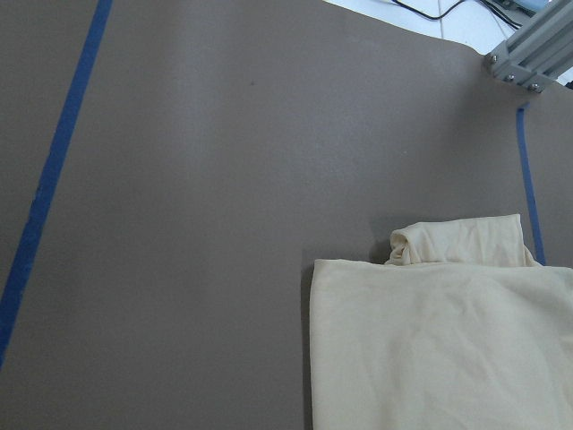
Comparing the point at (203,165) with the point at (70,391), the object at greater depth is the point at (203,165).
From the look of it, the point at (450,155) is 381 millimetres from the camera.
Seen from the camera, the point at (524,323) lies at a depth of 333 millimetres.
From the lens, the point at (346,408) is about 270 millimetres away.
The point at (363,298) lies at roughly 298 millimetres from the camera.
